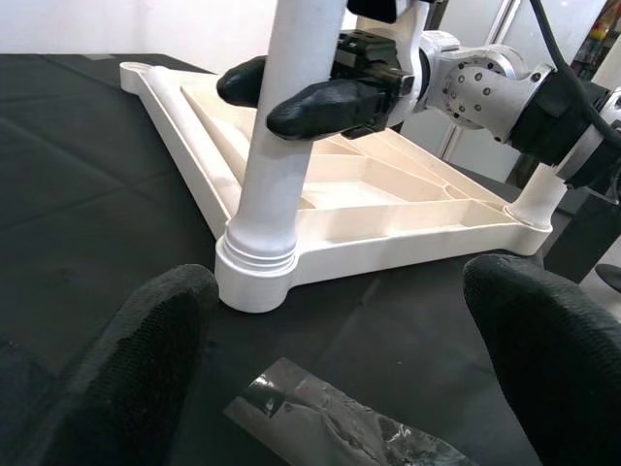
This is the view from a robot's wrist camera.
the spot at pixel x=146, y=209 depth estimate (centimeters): 34
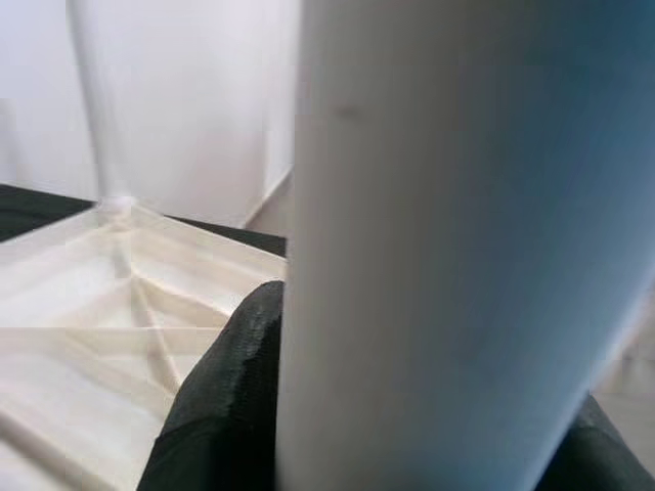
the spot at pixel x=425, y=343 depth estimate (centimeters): 5
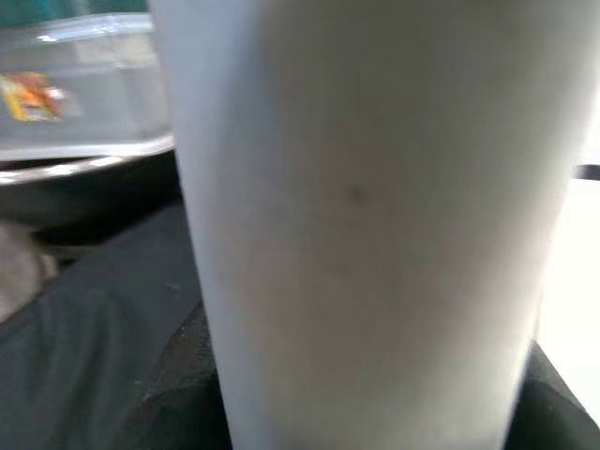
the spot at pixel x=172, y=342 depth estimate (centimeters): 7
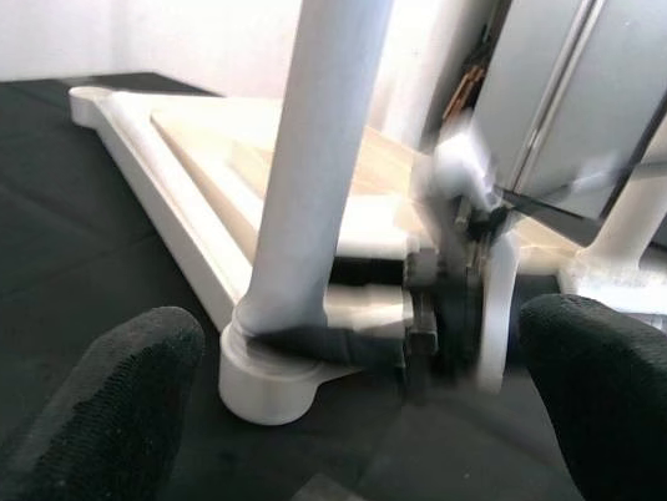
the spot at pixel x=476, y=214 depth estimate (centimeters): 21
